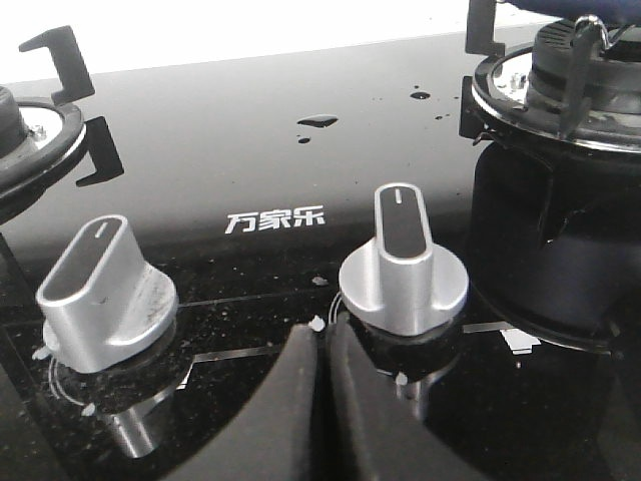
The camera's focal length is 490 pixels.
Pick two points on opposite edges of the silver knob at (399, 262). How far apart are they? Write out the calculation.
Actual size ~ 3.3 cm
Edge pixels: (343, 296), (434, 243)
Size in pixels = sqrt((434 - 343)**2 + (296 - 243)**2) = 105 px
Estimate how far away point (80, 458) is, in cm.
14.3
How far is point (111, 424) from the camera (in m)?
0.15
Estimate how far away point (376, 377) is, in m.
0.09
